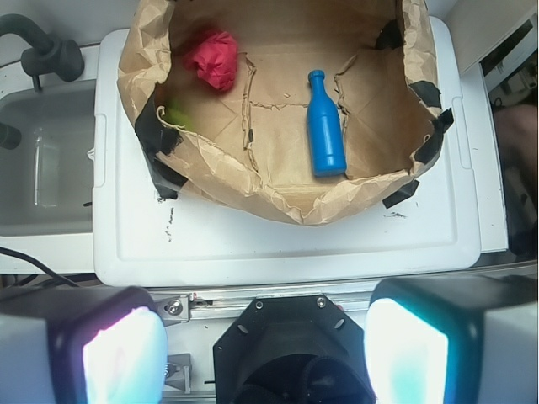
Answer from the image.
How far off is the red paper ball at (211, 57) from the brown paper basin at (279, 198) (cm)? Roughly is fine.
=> 18
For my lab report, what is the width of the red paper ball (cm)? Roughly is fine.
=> 5
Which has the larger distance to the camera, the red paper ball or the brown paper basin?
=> red paper ball
